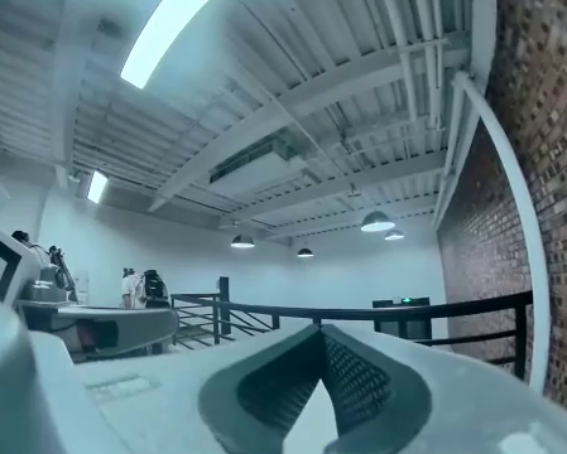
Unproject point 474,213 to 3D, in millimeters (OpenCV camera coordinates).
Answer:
(2270, -182, 1605)

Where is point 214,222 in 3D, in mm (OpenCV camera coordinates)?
(-1951, -126, 5379)

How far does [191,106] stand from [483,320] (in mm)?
4361

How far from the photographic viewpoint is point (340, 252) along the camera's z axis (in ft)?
20.896

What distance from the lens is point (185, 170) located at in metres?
2.937

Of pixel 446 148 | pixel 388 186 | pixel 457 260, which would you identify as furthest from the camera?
pixel 388 186

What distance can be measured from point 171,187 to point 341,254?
17.426ft

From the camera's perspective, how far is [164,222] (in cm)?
442.5

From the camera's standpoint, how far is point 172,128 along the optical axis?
7.268 ft

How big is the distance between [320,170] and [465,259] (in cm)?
290.0

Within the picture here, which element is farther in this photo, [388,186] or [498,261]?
[388,186]

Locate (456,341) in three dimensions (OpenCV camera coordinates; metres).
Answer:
(1.012, 0.707, 0.749)

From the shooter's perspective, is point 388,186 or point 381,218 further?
point 388,186

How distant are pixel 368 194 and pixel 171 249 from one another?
4859 millimetres

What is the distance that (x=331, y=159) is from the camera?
86.67 inches

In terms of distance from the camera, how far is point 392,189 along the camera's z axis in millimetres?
3808

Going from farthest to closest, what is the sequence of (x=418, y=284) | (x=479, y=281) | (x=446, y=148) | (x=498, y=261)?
(x=418, y=284), (x=446, y=148), (x=479, y=281), (x=498, y=261)

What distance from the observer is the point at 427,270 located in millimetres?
4821

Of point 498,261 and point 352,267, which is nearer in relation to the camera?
point 498,261

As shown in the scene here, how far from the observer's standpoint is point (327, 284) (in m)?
6.470

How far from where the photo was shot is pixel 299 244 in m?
6.977

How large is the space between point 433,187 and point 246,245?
14.797 feet

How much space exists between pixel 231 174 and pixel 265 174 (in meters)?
0.501
